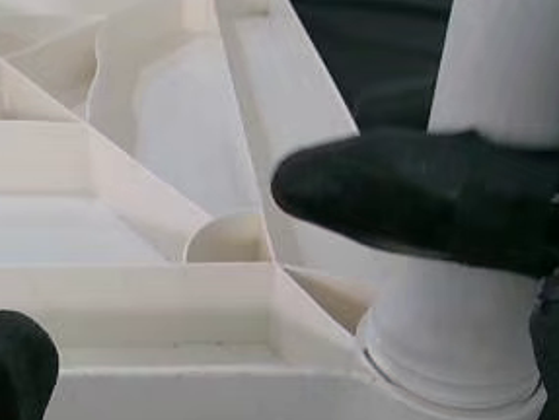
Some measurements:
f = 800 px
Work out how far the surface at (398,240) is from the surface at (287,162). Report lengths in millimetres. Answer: 37 millimetres
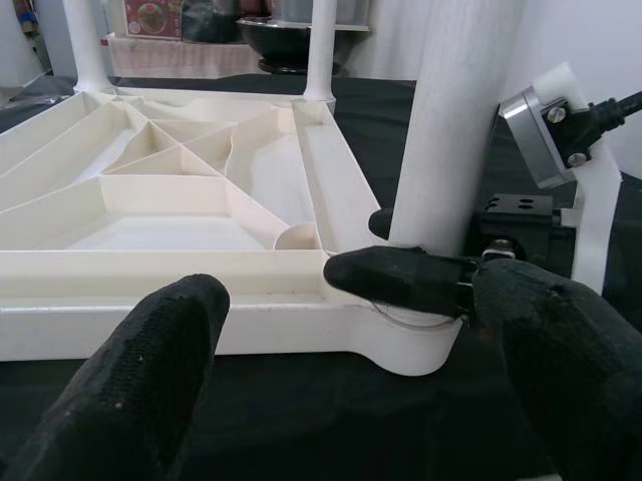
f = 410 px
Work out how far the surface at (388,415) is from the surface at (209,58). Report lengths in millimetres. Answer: 1403 millimetres
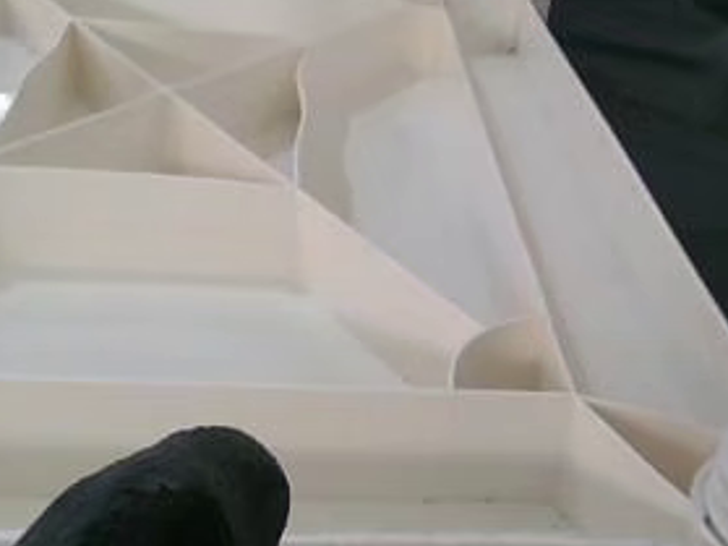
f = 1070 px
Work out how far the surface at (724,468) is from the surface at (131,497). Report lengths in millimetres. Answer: 147 millimetres
